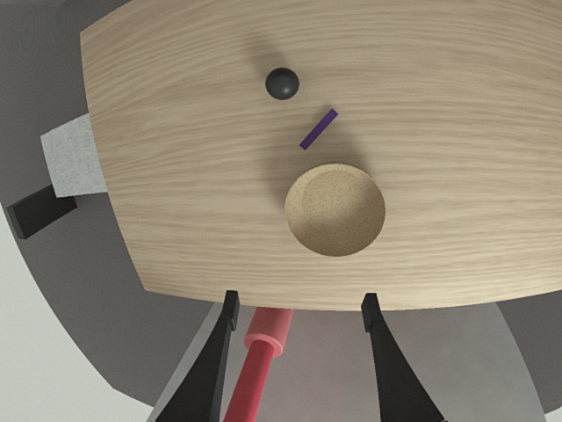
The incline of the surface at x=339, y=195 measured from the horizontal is 0 deg.
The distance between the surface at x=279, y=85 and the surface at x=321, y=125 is 3.1 inches.
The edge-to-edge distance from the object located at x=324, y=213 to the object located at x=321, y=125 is 1.0 inches.
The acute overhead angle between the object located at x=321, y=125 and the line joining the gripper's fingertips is 52 deg.
